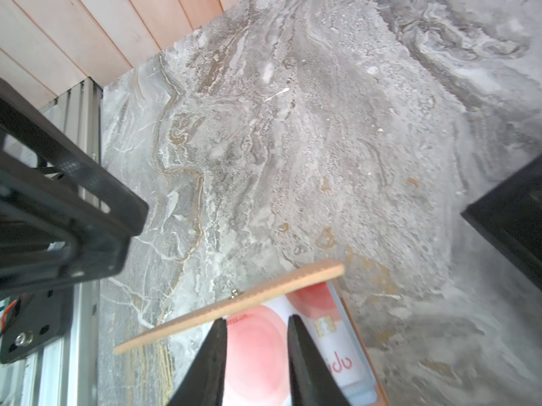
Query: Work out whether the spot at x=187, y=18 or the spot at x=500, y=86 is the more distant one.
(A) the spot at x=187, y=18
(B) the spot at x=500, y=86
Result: (A) the spot at x=187, y=18
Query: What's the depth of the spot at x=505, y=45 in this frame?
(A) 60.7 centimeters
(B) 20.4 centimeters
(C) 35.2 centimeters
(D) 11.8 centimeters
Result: (B) 20.4 centimeters
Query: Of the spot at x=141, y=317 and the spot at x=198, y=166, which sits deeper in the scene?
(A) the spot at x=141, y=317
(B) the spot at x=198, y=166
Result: (B) the spot at x=198, y=166
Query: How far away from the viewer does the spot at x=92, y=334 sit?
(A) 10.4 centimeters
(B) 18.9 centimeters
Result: (B) 18.9 centimeters
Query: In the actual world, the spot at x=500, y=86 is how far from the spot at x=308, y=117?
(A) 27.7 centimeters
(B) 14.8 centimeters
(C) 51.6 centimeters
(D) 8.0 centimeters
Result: (B) 14.8 centimeters
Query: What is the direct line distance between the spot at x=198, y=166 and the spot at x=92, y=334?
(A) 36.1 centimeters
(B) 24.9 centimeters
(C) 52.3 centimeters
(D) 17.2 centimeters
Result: (D) 17.2 centimeters
